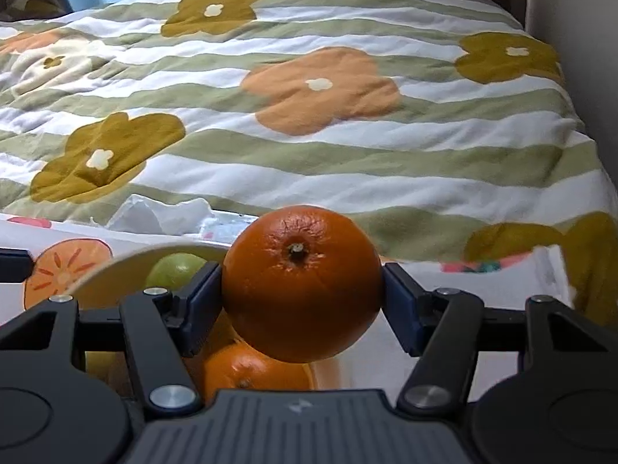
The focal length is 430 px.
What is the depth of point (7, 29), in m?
1.183
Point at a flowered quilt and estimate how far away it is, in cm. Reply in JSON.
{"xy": [407, 108], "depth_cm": 72.2}
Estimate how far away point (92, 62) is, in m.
0.968
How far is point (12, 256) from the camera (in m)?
0.177
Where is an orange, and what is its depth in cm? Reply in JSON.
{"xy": [303, 273], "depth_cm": 11.9}
